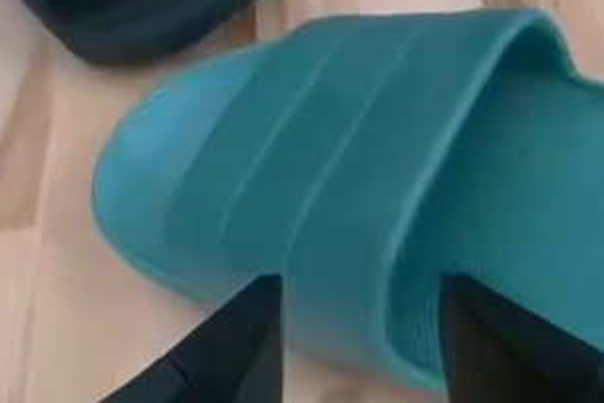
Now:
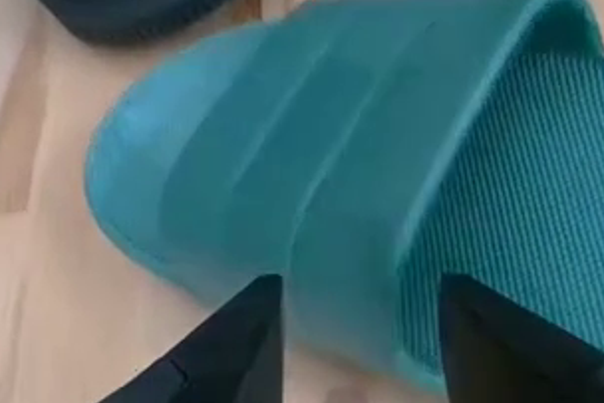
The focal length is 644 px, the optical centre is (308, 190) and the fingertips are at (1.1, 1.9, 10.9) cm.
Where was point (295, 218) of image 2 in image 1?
[294, 227]
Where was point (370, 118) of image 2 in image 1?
[362, 137]
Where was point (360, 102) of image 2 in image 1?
[353, 119]
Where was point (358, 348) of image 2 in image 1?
[352, 349]
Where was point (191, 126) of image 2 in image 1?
[195, 144]
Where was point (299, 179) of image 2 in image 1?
[297, 192]
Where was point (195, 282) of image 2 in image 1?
[201, 292]
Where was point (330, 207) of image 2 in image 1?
[327, 215]
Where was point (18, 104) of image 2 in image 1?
[24, 123]
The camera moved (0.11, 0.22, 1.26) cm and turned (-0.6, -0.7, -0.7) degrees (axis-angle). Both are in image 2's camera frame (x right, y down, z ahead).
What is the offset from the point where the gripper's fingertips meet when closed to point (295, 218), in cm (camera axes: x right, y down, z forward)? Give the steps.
In image 1: (294, 227)
Lens distortion: small
With the camera's turn undone = (294, 227) rotated by (0.6, 0.7, 0.7) degrees = (301, 220)
Disparity in x = 301 − 295 = 6 px, too small to triangulate
Estimated depth ≈ 13.9 cm
Right of the camera = (x − centre x) × depth / focal length = (295 − 308) × 13.9 / 644 = -0.3 cm
Down from the camera = (y − centre y) × depth / focal length = (218 − 190) × 13.9 / 644 = 0.6 cm
From the fingertips = (right, down, depth) − fingertips = (-0.3, 0.6, 13.9) − (1.1, 1.9, 10.9) = (-1.4, -1.3, 3.0) cm
Is that point where the fingertips would close? no
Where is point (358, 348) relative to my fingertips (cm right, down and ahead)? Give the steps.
In image 1: (352, 349)
Lens distortion: small
With the camera's turn undone = (352, 349) rotated by (0.6, 0.7, 0.7) degrees = (358, 343)
Disparity in y = 343 − 348 = -5 px, too small to triangulate
Estimated depth ≈ 13.6 cm
Right of the camera = (x − centre x) × depth / focal length = (358 − 308) × 13.6 / 644 = 1.1 cm
Down from the camera = (y − centre y) × depth / focal length = (348 − 190) × 13.6 / 644 = 3.3 cm
From the fingertips = (right, down, depth) − fingertips = (1.1, 3.3, 13.6) − (1.1, 1.9, 10.9) = (0.0, 1.4, 2.7) cm
Is that point where the fingertips would close? no
